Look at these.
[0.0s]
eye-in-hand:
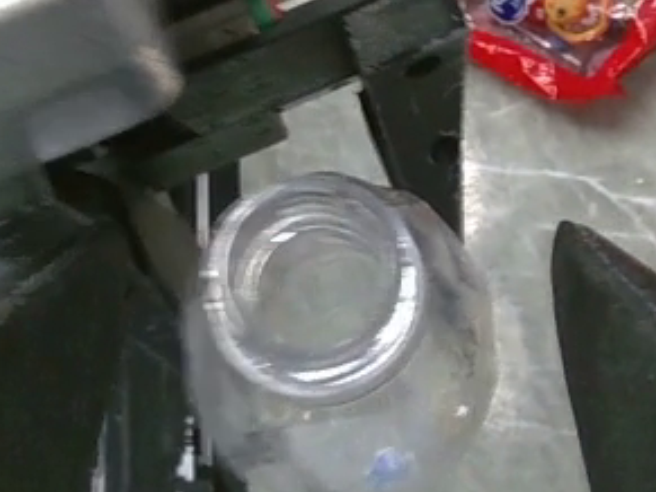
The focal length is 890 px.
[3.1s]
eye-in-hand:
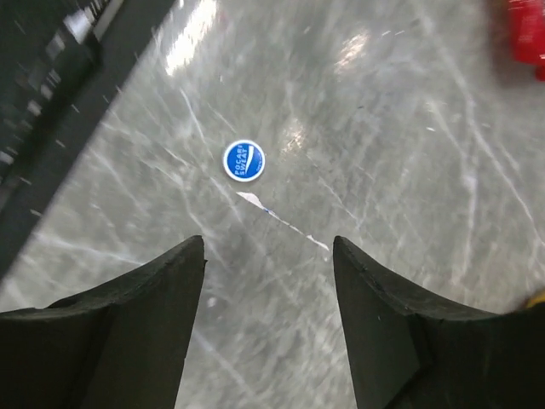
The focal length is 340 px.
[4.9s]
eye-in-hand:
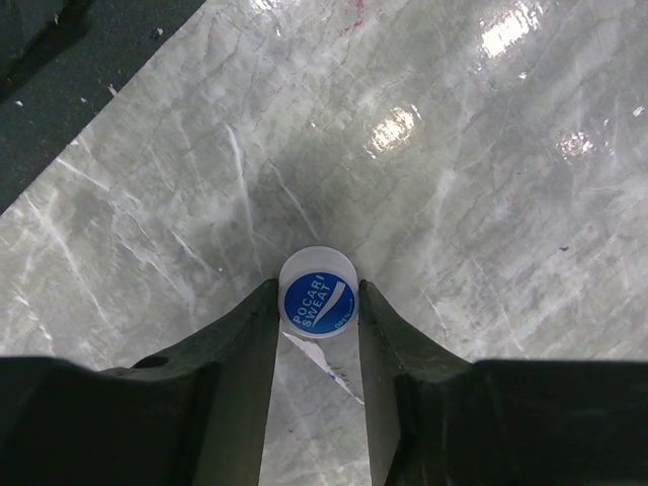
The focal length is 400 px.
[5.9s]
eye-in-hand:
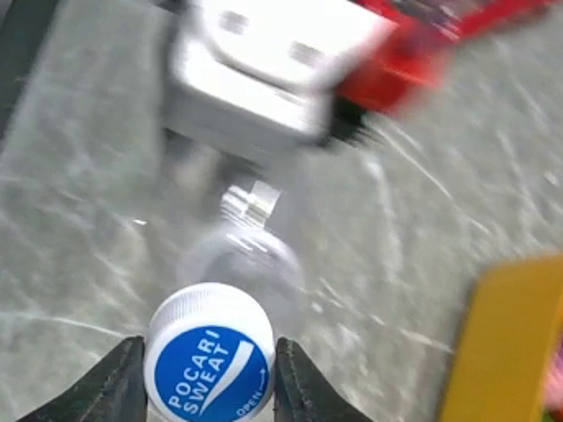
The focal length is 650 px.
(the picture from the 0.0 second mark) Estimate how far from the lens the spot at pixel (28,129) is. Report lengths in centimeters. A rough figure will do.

around 12 cm

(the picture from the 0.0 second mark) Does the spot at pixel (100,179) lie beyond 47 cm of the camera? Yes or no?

no

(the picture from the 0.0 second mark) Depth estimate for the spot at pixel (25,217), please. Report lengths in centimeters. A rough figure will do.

around 14 cm

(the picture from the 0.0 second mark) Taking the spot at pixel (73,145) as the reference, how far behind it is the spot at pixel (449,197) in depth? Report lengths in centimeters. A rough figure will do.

around 9 cm

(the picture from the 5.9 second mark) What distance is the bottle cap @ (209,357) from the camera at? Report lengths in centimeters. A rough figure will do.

around 13 cm

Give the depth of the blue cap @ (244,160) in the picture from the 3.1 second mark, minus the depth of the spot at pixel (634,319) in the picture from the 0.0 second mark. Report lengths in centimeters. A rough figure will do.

13 cm

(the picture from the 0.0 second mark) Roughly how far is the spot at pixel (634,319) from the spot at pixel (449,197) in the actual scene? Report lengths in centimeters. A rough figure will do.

around 11 cm

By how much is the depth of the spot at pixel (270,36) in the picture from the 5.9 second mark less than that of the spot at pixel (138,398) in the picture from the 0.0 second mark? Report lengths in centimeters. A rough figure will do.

41 cm

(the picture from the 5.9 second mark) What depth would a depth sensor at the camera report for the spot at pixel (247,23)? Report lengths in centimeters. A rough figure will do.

around 17 cm

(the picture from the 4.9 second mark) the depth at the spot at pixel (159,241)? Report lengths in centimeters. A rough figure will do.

around 14 cm

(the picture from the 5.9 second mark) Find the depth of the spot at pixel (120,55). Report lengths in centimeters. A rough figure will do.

around 46 cm

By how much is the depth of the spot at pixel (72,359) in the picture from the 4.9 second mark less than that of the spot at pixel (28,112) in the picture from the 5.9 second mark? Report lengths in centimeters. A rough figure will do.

27 cm

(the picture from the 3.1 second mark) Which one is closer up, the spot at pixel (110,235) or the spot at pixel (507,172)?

the spot at pixel (110,235)

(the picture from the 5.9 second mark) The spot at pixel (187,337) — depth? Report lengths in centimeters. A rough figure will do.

around 13 cm

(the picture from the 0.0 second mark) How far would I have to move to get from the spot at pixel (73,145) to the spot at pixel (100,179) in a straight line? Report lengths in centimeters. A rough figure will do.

around 8 cm

